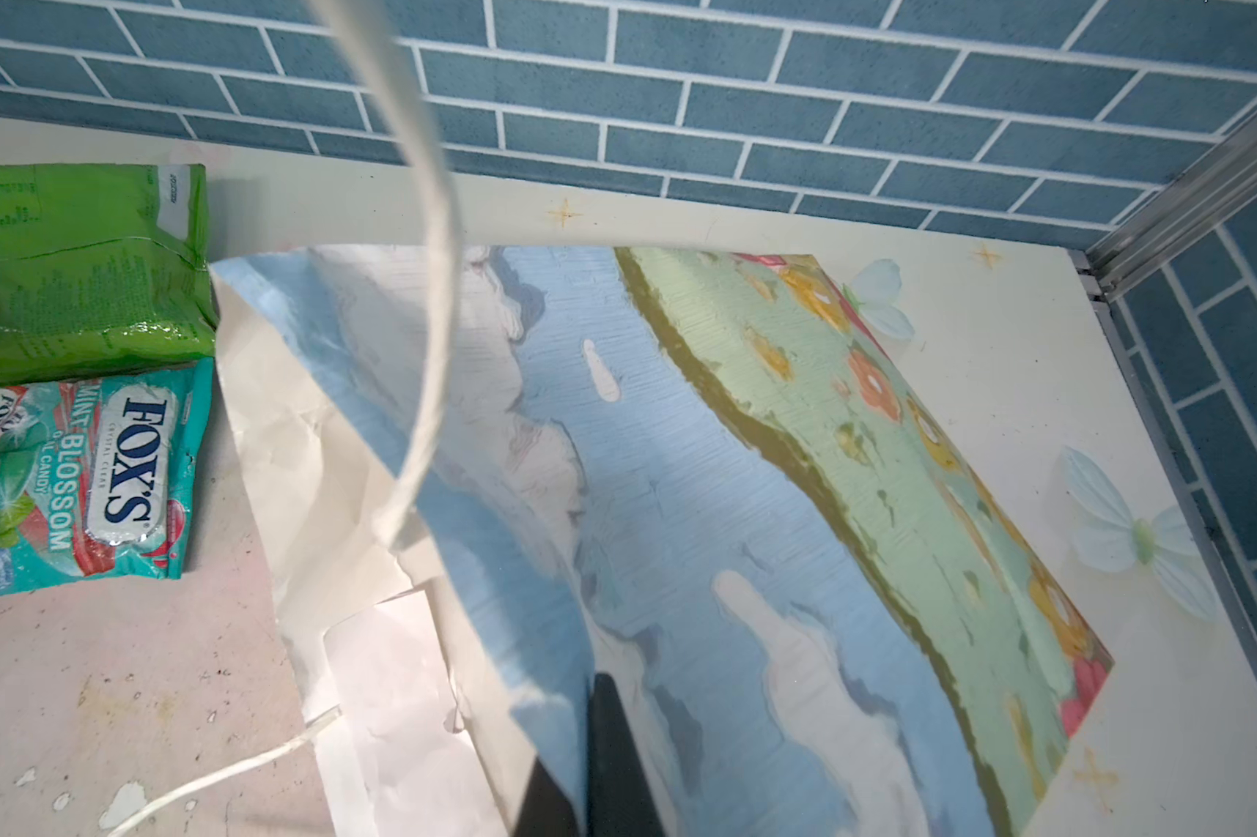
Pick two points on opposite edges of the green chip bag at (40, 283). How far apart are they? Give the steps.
Real span ≈ 13.0 cm
Edge pixels: (40, 165), (40, 379)
Apparent span = 379 - 165 = 214 px
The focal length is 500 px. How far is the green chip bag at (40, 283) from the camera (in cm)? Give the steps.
Distance = focal length × real span / apparent span = 500 × 13.0 / 214 = 30.4 cm
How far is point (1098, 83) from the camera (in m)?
0.366
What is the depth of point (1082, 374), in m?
0.398
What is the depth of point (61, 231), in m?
0.304
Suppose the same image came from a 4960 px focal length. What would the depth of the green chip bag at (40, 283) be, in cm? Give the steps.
Distance = focal length × real span / apparent span = 4960 × 13.0 / 214 = 301.3 cm
